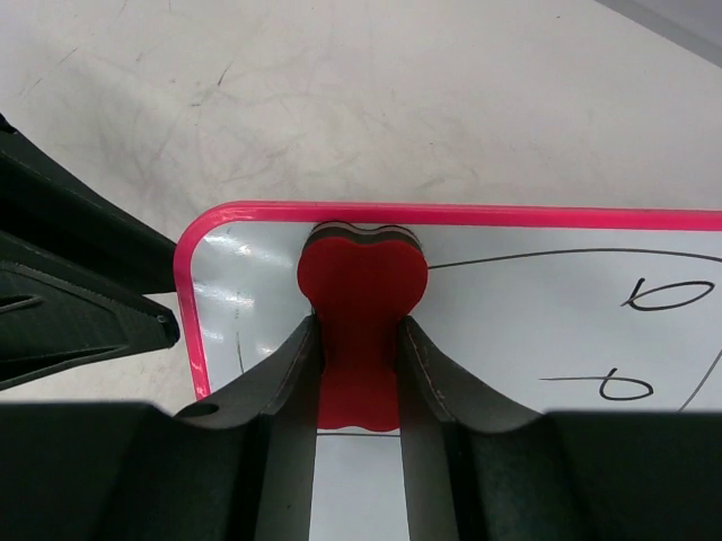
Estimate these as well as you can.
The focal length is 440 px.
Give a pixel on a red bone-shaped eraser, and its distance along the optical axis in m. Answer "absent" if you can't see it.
(361, 271), 0.13 meters
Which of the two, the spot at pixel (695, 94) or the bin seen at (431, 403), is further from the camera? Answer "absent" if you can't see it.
absent
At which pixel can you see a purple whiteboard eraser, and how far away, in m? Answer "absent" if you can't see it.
absent
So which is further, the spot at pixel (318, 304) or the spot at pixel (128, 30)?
the spot at pixel (128, 30)
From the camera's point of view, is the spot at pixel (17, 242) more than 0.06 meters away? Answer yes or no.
yes
